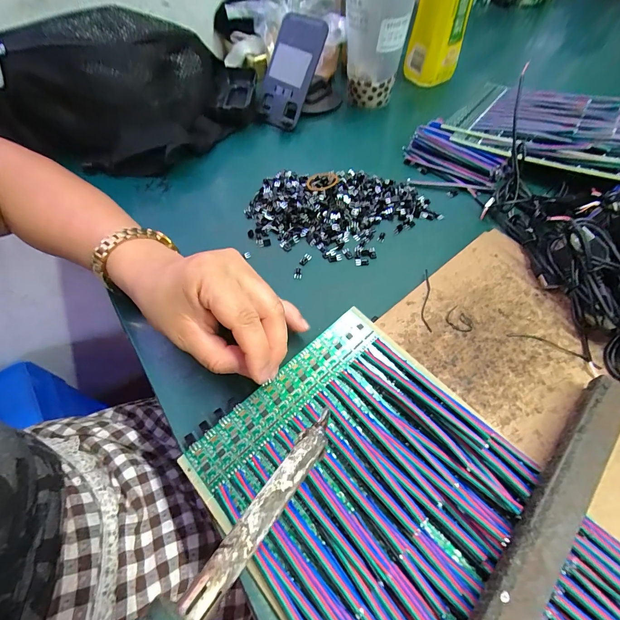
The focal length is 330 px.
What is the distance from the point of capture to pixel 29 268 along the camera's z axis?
1.911 ft

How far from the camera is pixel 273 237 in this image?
320 mm

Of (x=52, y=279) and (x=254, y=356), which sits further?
(x=52, y=279)

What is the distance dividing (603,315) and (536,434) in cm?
10.4

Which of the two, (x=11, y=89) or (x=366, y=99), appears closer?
(x=11, y=89)

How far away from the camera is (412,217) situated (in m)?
0.327

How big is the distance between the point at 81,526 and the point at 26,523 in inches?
1.56

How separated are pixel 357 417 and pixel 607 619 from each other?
154 mm

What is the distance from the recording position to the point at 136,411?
384mm

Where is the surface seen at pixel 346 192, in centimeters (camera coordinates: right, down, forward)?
(3.8, -12.0, 33.4)

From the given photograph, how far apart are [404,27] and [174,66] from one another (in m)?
0.266

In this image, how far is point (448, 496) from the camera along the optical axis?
0.192 meters

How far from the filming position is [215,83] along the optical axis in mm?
455

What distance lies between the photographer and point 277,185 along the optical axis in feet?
1.146

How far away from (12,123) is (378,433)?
19.45 inches

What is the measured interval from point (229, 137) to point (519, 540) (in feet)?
1.508

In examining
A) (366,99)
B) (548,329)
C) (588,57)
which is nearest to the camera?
(548,329)

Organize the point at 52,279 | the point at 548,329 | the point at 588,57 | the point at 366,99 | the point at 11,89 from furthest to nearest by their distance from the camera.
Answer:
1. the point at 588,57
2. the point at 52,279
3. the point at 366,99
4. the point at 11,89
5. the point at 548,329

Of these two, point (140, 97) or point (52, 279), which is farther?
point (52, 279)

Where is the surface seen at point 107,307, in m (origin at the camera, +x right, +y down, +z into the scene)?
(-0.474, -0.005, 0.762)

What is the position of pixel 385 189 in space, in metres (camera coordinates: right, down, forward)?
(0.080, -0.129, 0.347)

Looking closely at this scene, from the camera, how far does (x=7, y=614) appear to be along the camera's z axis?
0.653ft

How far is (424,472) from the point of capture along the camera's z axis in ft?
0.656
